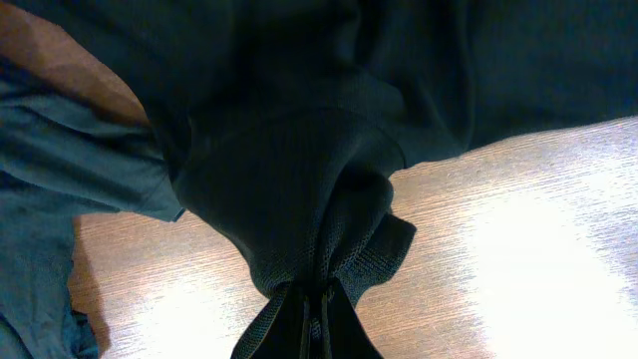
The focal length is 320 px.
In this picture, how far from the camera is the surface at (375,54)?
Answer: Approximately 21.2 centimetres.
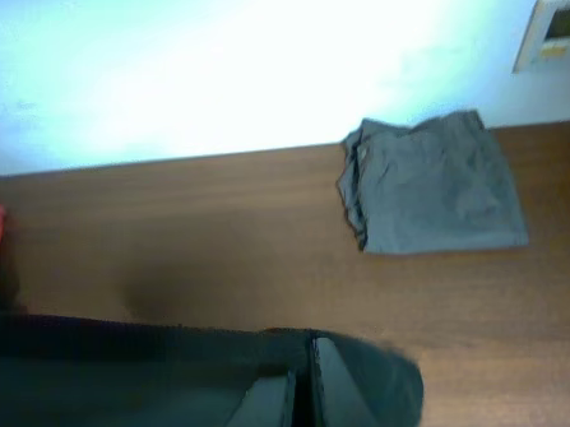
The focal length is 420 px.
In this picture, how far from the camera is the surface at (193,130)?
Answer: Approximately 81.1 centimetres.
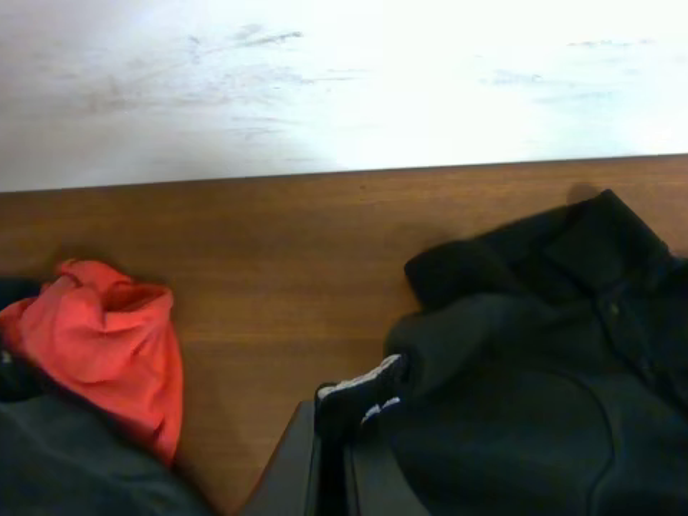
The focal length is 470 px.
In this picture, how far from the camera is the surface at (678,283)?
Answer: Approximately 33.9 centimetres.
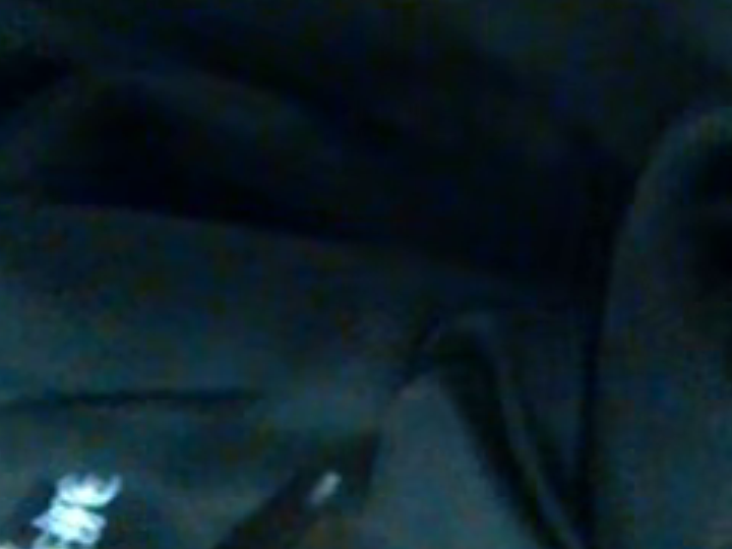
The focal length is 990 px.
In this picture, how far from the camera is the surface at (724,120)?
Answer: Approximately 14.5 centimetres.
